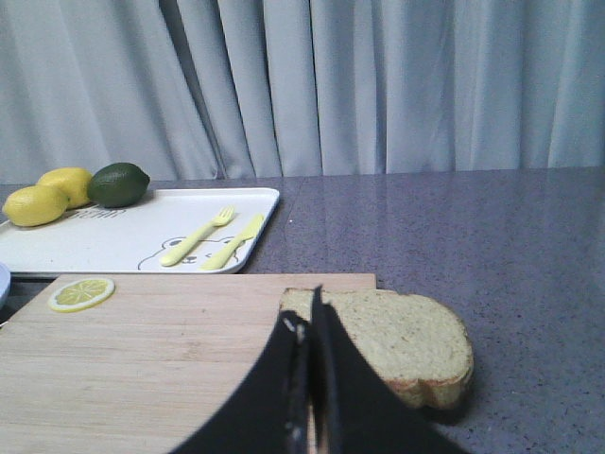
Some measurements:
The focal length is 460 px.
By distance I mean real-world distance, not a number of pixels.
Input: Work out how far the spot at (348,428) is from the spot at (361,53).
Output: 72.0 centimeters.
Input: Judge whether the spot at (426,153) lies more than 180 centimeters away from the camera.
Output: No.
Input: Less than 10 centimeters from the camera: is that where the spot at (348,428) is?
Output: Yes.
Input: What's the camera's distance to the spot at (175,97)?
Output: 78.7 centimeters.
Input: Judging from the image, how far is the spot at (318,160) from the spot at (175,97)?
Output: 26.3 centimeters.
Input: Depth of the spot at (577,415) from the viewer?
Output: 29.7 centimeters.
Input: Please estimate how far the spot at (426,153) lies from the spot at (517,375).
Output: 49.5 centimeters.
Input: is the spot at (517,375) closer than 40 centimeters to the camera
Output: Yes.
